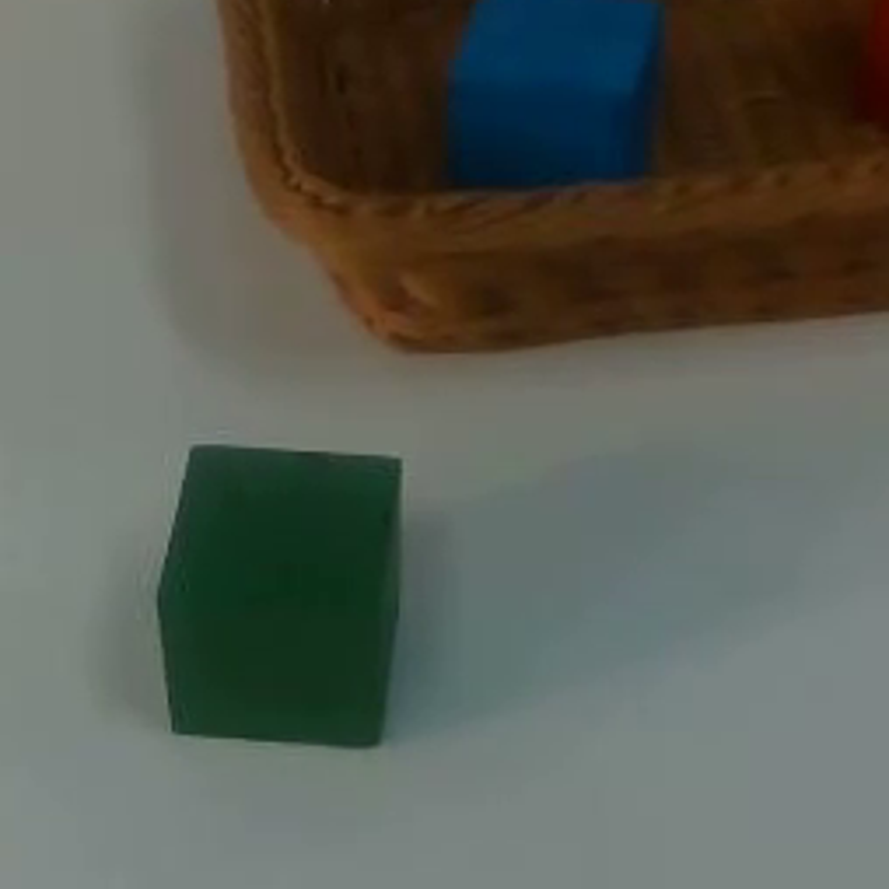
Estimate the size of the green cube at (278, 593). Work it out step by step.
Actual size ≈ 6.7 cm
Opposite edges: (269, 741), (288, 452)
Size in pixels = √((288 - 269)² + (741 - 452)²) = 290 px
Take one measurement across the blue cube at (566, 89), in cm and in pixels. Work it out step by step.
Actual size ≈ 5.5 cm
Opposite edges: (454, 78), (656, 98)
Size in pixels = √((656 - 454)² + (98 - 78)²) = 203 px
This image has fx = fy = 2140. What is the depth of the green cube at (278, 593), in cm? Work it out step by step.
Depth = focal length × actual size / size in pixels = 2140 × 6.7 / 290 = 49.4 cm
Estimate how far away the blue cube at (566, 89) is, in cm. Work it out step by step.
Depth = focal length × actual size / size in pixels = 2140 × 5.5 / 203 = 58.0 cm
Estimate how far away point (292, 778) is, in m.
0.495
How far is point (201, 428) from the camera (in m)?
0.572
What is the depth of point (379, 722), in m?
0.497
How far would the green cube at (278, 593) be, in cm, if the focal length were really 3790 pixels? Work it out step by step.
Depth = focal length × actual size / size in pixels = 3790 × 6.7 / 290 = 87.6 cm
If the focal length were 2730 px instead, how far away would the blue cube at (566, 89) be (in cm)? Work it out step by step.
Depth = focal length × actual size / size in pixels = 2730 × 5.5 / 203 = 74.0 cm
